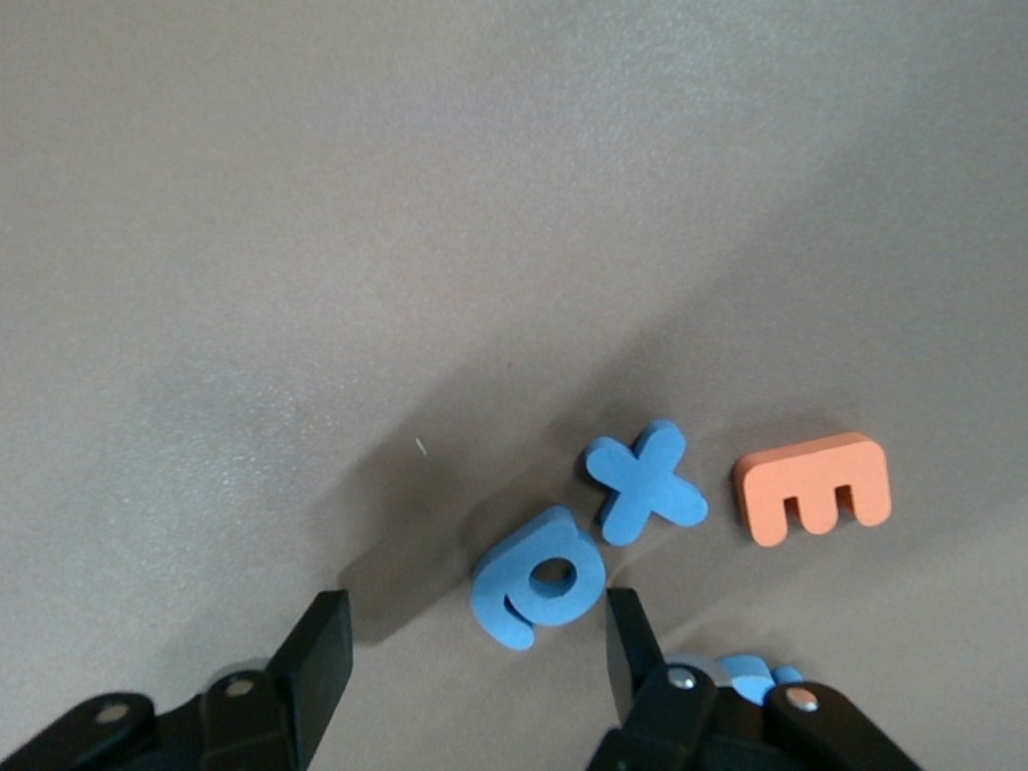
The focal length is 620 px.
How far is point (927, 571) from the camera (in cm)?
15.0
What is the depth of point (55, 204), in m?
0.136
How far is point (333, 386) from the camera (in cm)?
14.3
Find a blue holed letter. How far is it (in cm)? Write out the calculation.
Pixel: (511, 601)
Opposite edges: (479, 621), (593, 543)
Size in pixels = sqrt((593 - 479)^2 + (621 - 543)^2) = 138 px
Actual size ≈ 3.3 cm
Distance = focal length * actual size / size in pixels = 620 * 3.3 / 138 = 14.8 cm
